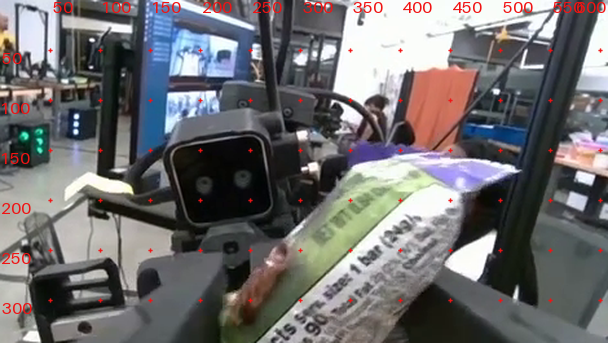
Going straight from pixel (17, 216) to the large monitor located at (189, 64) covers 2.81 meters.
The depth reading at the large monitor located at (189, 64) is 1.15 meters.
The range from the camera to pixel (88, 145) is 5.31 meters.
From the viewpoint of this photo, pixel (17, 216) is 3.08 meters away.
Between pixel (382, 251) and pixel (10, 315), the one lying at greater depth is pixel (10, 315).
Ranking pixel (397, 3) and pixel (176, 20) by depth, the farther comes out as pixel (397, 3).
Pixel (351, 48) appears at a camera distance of 5.67 meters.
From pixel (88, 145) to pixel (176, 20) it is 4.96 meters.
